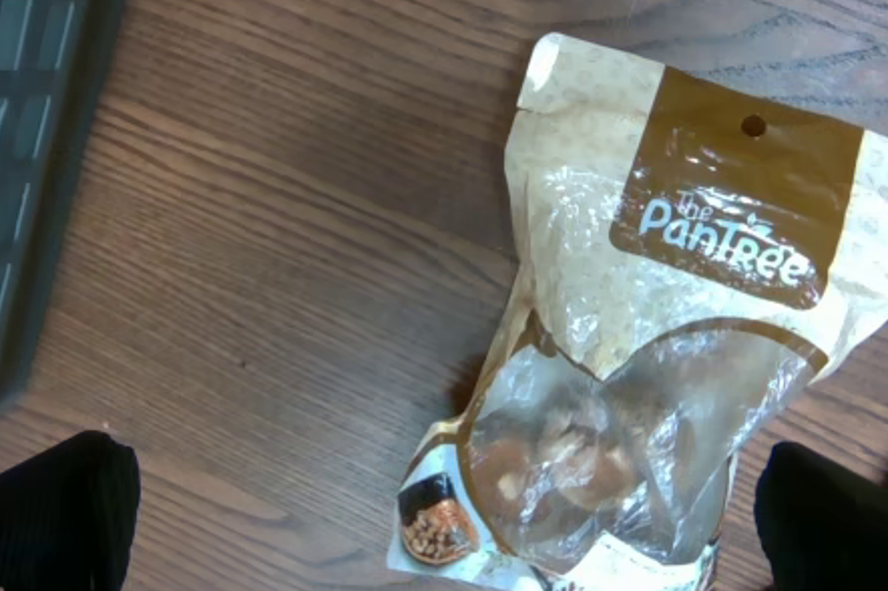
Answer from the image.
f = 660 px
**How far forward of the tool tip is the brown Pantree snack pouch, along the tool axis? Tell me briefly.**
122 mm from the fingertips.

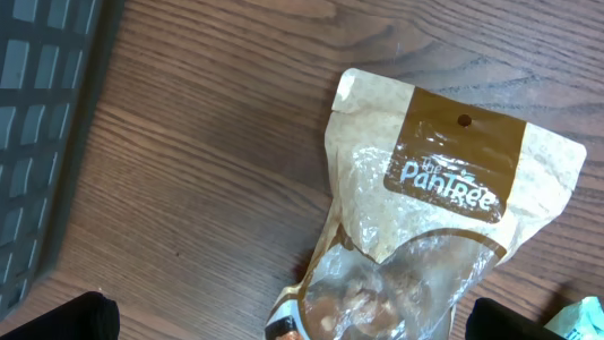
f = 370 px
**How far forward of the tool tip is the brown Pantree snack pouch, along the tool axis? Tell me briefly.**
122 mm from the fingertips.

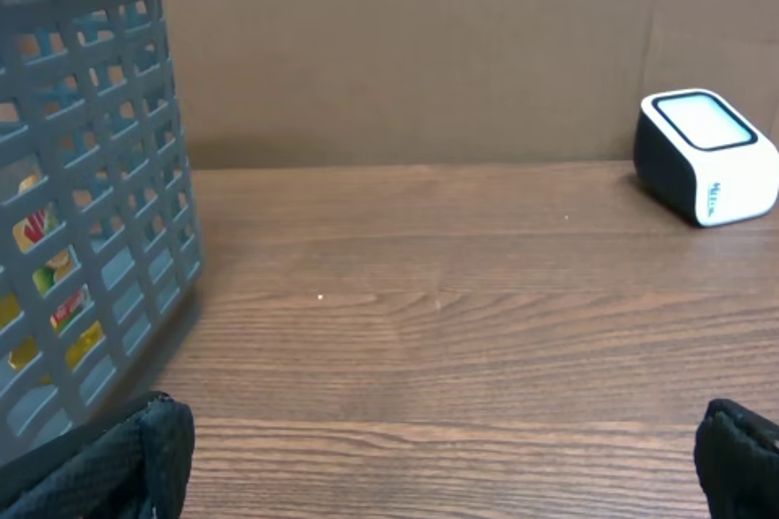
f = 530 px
**How far forward of the tool tip is the grey basket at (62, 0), along the tool axis? Tell me briefly.**
182 mm from the fingertips.

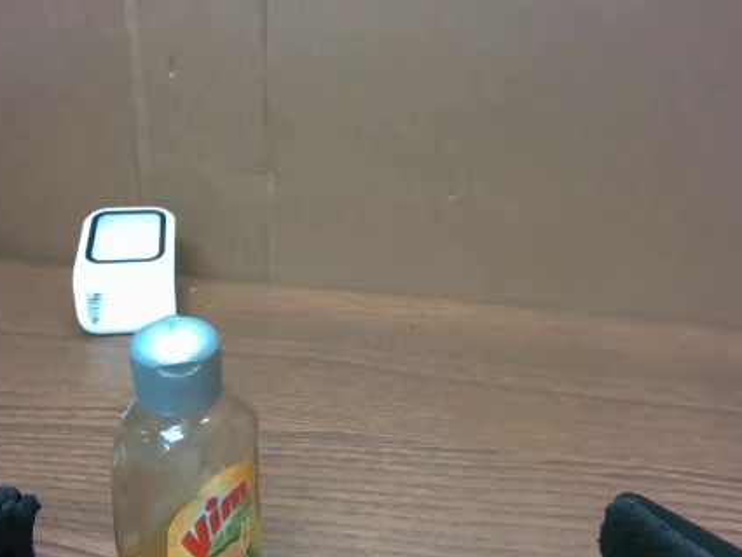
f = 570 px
**How far forward of the tool tip is the bottle, along the tool axis? Tell me briefly.**
86 mm from the fingertips.

